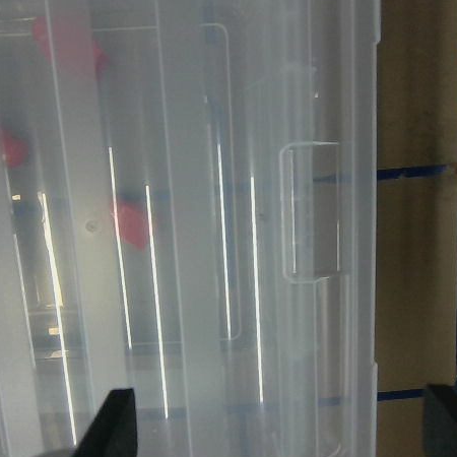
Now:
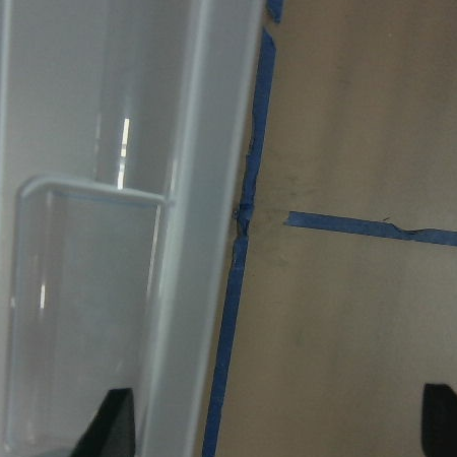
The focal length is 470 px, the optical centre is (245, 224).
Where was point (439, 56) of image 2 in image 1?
out of view
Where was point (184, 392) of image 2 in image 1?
[438, 302]
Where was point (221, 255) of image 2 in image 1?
[452, 200]
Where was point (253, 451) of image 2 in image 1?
out of view
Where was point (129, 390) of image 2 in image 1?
on the gripper
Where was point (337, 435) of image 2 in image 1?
out of view
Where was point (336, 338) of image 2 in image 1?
out of view
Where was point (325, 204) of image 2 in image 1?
out of view
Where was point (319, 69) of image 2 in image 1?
out of view
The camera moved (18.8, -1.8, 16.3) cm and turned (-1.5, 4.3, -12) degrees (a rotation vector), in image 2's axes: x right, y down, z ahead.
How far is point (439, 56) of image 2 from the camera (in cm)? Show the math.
In image 1: out of view, so can't triangulate
Estimated depth ≈ 29.4 cm
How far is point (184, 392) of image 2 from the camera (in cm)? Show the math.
In image 1: (438, 302)
Lens distortion: small
Without the rotation = (438, 302) rotated by (1.5, -4.3, 12) degrees = (379, 321)
Disparity in x = 379 - 184 = 195 px
Pixels from centre = 379 - 245 = 134 px
Depth = (focal length × move right - pixels from centre × move ahead) / disparity = (470 × 18.8 - 134 × 16.3) / 195 = (8836 - 2184.2) / 195 = 6651.8 / 195 = 34.1 cm
